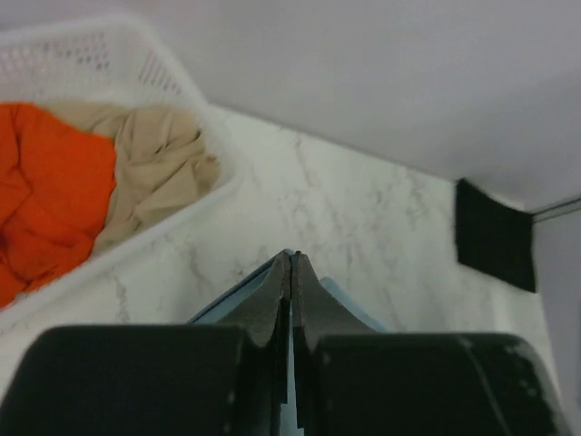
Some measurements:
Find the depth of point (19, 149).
39.8 centimeters

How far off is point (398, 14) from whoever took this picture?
41.7 centimeters

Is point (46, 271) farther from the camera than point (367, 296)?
no

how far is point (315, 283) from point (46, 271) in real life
37.7 centimeters

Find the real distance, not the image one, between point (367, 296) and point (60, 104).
51.7 centimeters

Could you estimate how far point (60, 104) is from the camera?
44.0 centimeters

